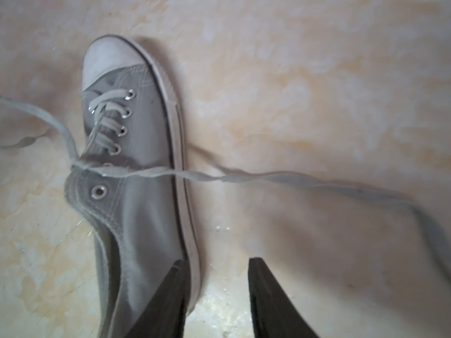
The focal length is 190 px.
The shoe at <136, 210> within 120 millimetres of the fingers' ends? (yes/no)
Yes
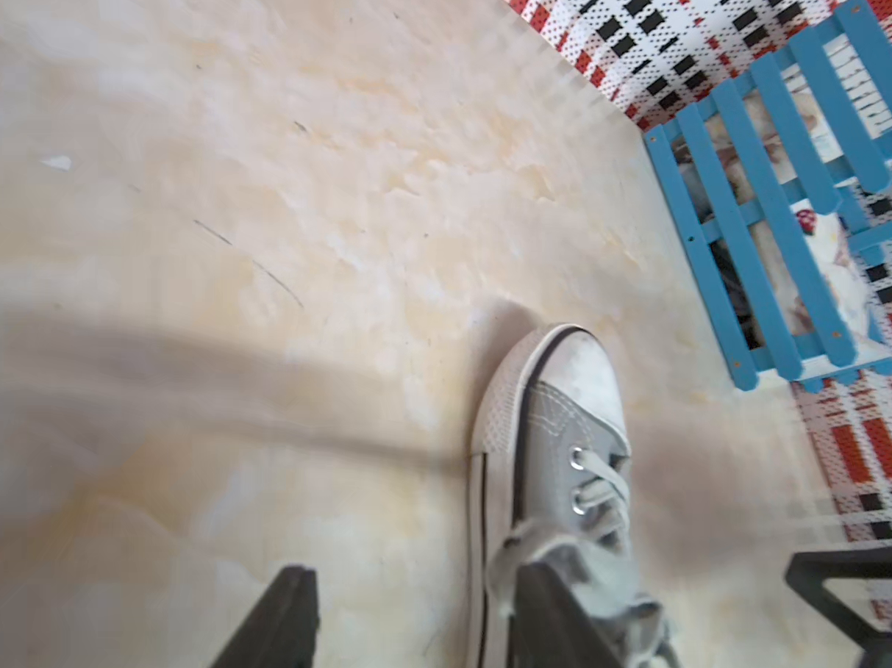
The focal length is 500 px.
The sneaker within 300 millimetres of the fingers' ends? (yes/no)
Yes
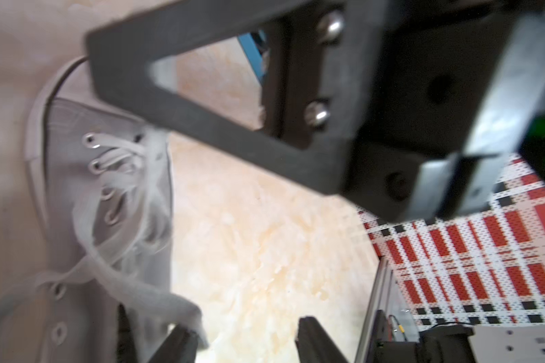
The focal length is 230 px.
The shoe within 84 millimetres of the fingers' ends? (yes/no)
No
